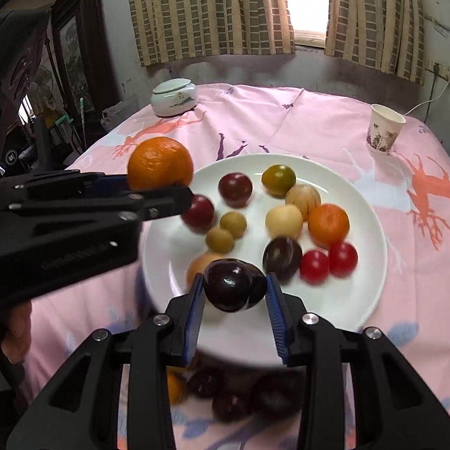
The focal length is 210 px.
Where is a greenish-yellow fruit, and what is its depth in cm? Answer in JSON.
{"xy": [278, 181], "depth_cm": 25.0}
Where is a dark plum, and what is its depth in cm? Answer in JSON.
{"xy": [234, 284], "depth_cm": 10.3}
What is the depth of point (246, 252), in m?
0.23
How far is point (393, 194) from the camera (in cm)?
25.4
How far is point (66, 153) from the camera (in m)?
1.97
